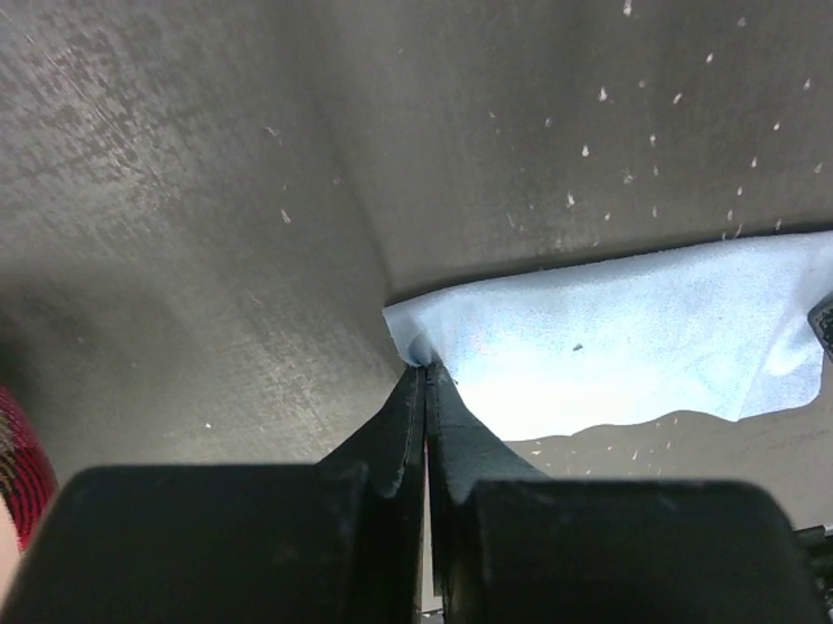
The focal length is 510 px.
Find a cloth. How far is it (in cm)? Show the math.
Pixel: (629, 341)
Opposite edges: (446, 367), (806, 321)
Size in pixels = √((806 − 446)² + (367 − 321)²) = 363 px
True size ≈ 10.8 cm
Distance = focal length × true size ÷ size in pixels = 510 × 10.8 ÷ 363 = 15.2 cm
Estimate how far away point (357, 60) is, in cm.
9.2
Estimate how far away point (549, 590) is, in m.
0.03
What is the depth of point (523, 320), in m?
0.14
